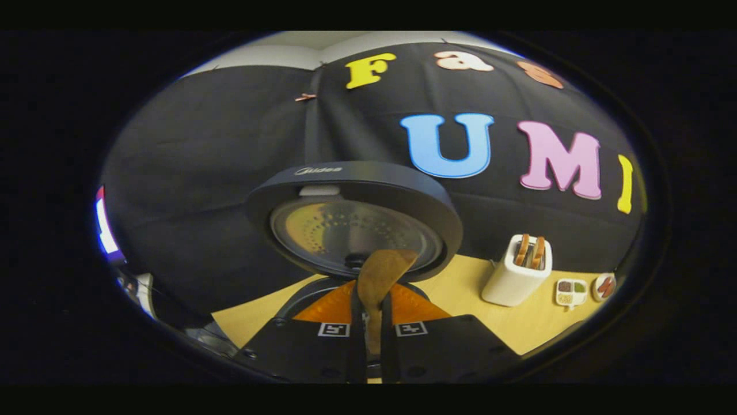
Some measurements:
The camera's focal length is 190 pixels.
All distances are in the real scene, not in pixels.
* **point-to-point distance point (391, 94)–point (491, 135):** 17 inches
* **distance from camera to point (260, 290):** 38 inches
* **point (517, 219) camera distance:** 19 inches
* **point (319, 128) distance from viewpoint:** 30 inches
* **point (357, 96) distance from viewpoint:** 25 inches
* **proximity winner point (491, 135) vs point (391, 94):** point (491, 135)
